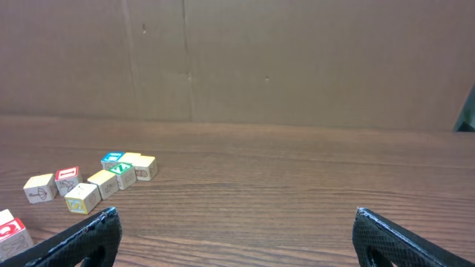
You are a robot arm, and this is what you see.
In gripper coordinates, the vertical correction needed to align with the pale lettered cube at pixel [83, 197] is 149 mm down.
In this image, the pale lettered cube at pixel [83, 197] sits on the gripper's left.
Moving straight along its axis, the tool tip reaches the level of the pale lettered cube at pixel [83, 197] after 192 mm.
